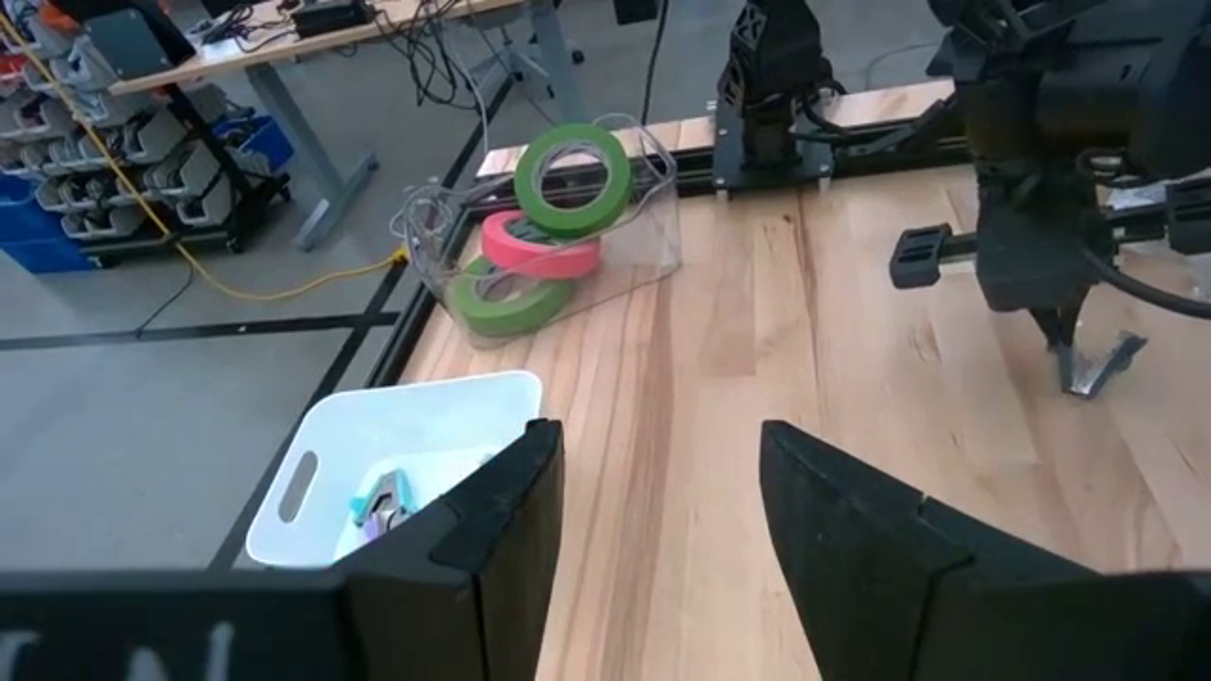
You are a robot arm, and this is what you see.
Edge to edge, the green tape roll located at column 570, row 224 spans 11.7 centimeters.
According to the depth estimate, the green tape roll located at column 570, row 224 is 60.3 centimeters from the camera.
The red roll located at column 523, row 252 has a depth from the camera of 58.2 centimeters.
